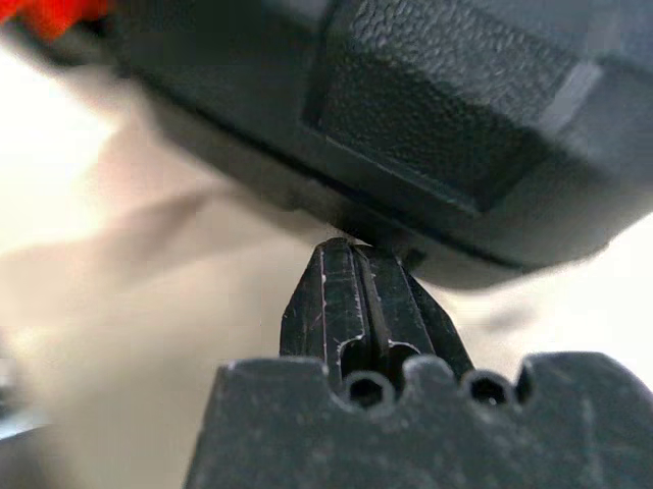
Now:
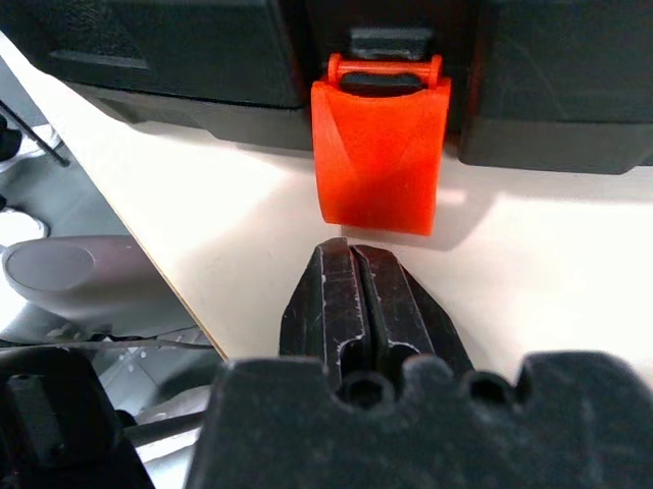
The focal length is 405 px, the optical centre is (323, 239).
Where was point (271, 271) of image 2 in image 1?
[120, 101]
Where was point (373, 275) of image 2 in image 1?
on the gripper
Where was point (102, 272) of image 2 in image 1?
out of view
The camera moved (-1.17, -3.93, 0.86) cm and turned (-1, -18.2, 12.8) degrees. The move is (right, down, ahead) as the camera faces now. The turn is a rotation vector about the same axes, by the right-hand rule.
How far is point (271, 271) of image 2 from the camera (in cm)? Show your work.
In image 1: (120, 101)
Lens distortion: small
Corrected for the turn = (120, 101) rotated by (1, 18.2, -12.8) degrees = (239, 138)
Shift in y = 138 - 271 = -133 px
Pixels from centre = 138 - 239 = -101 px
Depth = (focal length × move down - pixels from centre × move ahead) / shift = (405 × (-3.93) - (-101) × 0.86) / (-133) = (-1591.65 - (-86.86)) / (-133) = -1504.79 / (-133) = 11.3 cm
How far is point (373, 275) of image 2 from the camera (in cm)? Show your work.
In image 1: it moves with the camera, so can't triangulate
Depth by eye ≈ 8.0 cm
